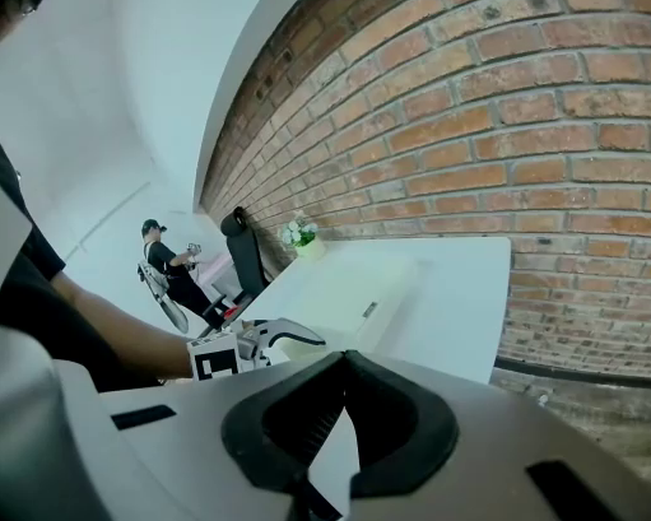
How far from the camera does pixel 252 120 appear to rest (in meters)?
0.646

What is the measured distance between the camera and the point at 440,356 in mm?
260

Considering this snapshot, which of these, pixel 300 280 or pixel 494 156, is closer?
pixel 494 156

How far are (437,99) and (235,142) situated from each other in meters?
0.900

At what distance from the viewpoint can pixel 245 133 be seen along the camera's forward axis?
0.730 metres

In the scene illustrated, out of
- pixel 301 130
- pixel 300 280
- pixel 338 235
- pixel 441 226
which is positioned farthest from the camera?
pixel 338 235

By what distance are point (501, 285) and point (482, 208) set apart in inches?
7.47

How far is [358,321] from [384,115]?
48.1 cm

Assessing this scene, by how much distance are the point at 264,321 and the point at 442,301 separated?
0.331 metres

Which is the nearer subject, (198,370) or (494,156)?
(198,370)

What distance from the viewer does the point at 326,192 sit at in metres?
0.678

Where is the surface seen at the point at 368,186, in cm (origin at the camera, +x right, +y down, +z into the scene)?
(12.5, -21.9, 53.7)

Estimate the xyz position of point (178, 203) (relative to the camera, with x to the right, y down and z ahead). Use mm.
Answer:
(-1958, -751, 2222)

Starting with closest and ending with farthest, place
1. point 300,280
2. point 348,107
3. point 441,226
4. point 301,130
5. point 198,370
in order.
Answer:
point 198,370, point 348,107, point 441,226, point 301,130, point 300,280

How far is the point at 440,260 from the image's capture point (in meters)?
0.424

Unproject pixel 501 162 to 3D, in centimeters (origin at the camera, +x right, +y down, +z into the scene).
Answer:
(34.2, -19.7, 26.6)

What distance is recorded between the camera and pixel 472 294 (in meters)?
0.306

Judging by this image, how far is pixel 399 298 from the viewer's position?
409 millimetres

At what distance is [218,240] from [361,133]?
8.711ft

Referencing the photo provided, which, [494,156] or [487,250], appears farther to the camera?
[487,250]

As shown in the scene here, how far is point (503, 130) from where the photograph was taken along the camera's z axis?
22.7 centimetres

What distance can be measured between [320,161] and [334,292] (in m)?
0.422

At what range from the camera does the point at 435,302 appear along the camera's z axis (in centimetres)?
34.5
